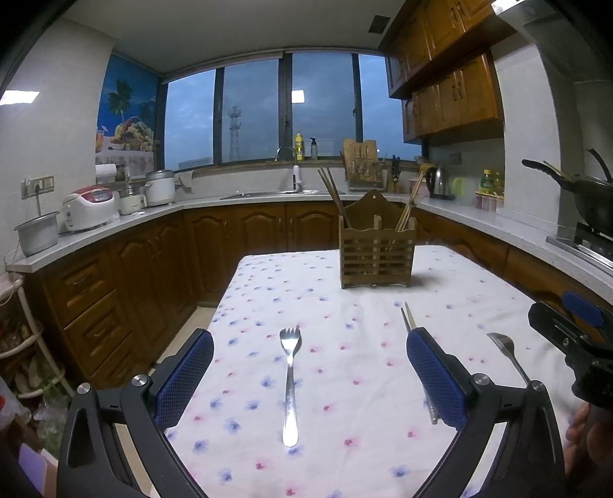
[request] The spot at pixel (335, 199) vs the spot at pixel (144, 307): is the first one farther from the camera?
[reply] no
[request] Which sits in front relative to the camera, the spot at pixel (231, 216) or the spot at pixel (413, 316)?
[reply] spot at pixel (413, 316)
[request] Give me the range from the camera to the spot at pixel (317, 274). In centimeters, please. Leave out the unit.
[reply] 52.5
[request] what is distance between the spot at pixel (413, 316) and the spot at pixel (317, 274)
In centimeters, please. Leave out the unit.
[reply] 23.6
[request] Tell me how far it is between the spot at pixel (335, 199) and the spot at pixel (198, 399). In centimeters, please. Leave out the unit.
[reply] 41.5
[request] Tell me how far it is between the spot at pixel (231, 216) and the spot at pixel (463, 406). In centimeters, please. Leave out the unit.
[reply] 149.0
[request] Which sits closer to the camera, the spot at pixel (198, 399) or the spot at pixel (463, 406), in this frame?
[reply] spot at pixel (463, 406)
